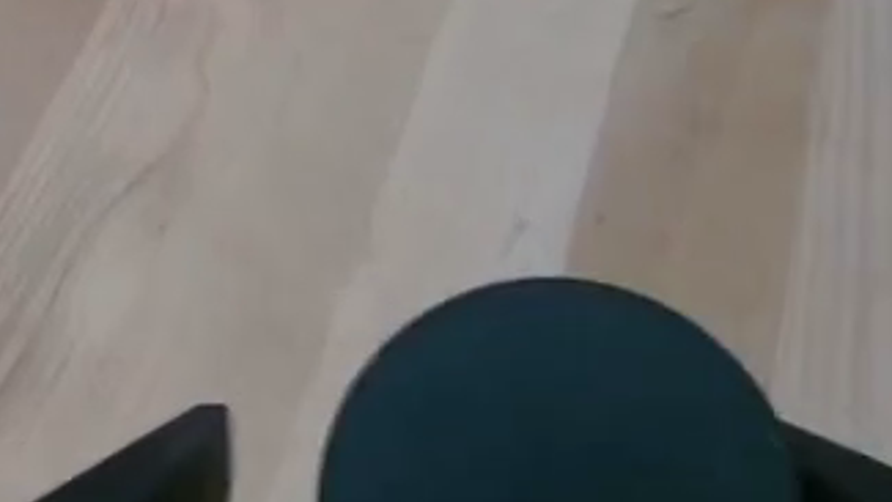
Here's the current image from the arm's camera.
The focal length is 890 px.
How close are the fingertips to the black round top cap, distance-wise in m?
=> ~0.029 metres.
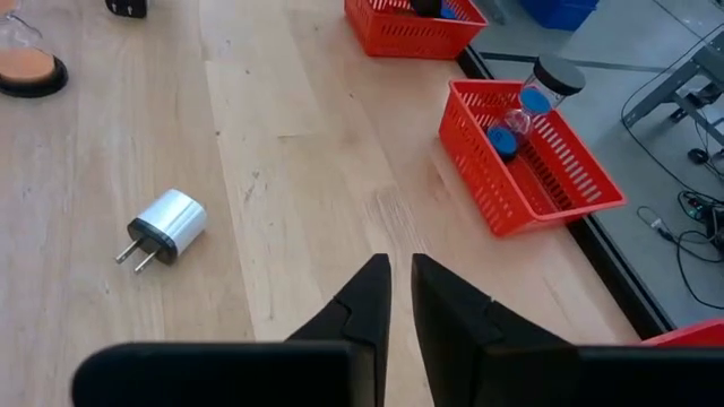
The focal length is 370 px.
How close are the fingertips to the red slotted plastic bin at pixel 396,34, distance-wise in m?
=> ~0.352 metres.
